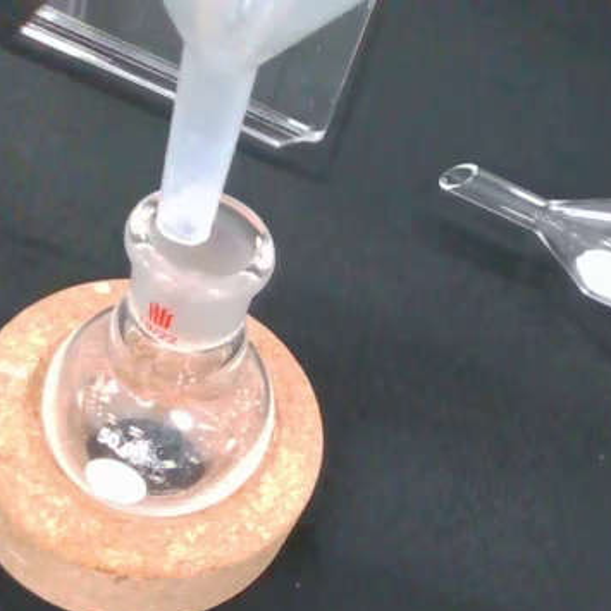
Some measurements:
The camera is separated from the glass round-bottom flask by 220 millimeters.
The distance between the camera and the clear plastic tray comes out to 352 millimeters.
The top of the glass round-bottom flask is 91 millimeters above the table.
